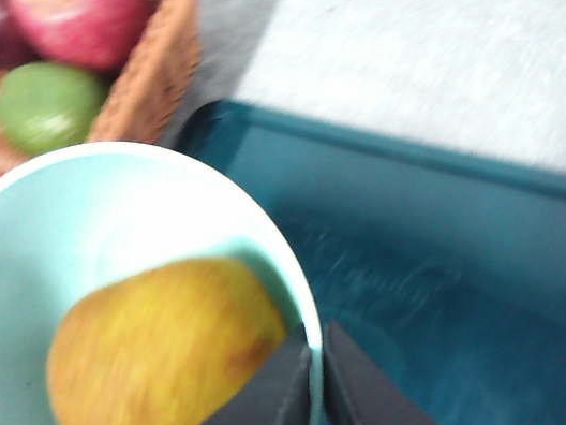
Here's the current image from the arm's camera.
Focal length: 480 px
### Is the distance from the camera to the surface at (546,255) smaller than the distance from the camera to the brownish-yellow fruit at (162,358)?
No

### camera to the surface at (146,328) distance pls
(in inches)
5.1 inches

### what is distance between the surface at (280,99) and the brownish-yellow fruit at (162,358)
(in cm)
20.2 centimetres

